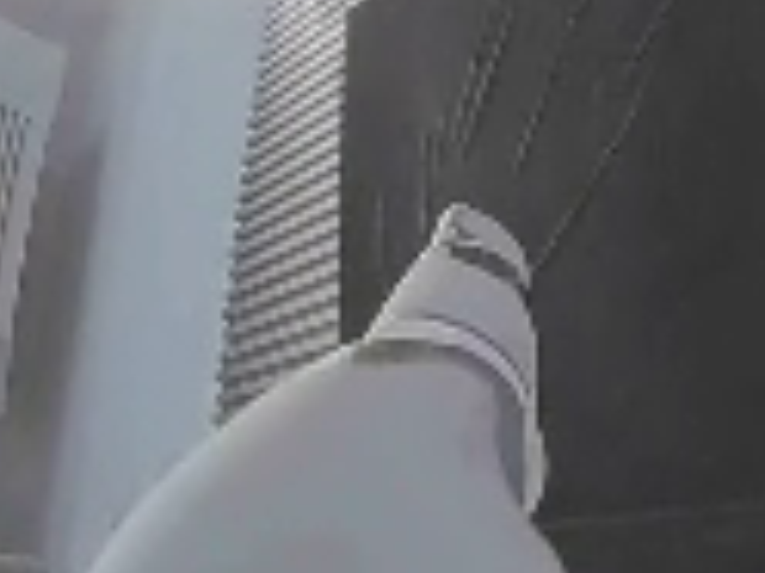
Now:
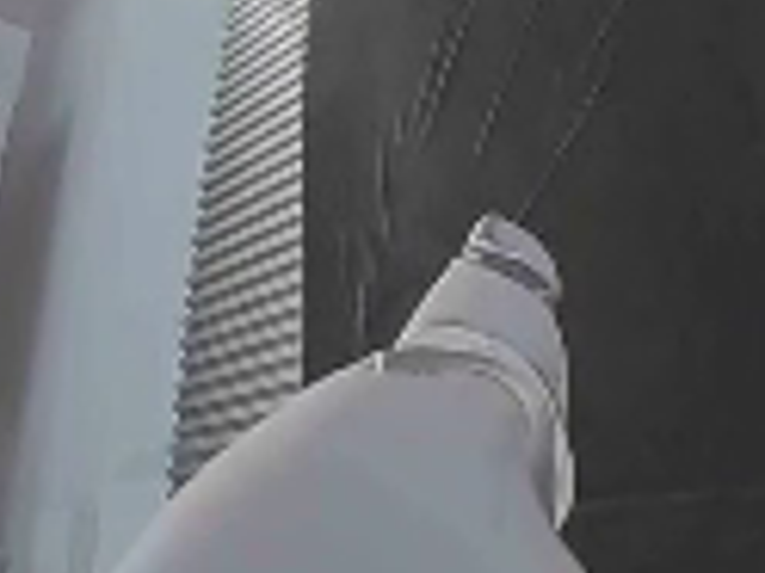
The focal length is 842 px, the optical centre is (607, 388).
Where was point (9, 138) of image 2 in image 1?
[46, 154]
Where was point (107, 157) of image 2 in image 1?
[144, 171]
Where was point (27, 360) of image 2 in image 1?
[65, 374]
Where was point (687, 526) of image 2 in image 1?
[737, 541]
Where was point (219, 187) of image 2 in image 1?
[256, 201]
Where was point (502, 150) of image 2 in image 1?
[542, 163]
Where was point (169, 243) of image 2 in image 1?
[207, 256]
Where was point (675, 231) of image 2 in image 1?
[722, 242]
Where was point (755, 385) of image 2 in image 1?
out of view
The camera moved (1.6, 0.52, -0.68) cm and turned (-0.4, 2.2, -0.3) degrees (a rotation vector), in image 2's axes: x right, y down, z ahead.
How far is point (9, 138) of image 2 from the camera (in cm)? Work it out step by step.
Match in image 1: (46, 154)
Lens distortion: too large to triangulate
Depth ≈ 195.0 cm
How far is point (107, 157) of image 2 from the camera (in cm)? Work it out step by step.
Match in image 1: (144, 171)
Lens distortion: too large to triangulate
Depth ≈ 204.0 cm
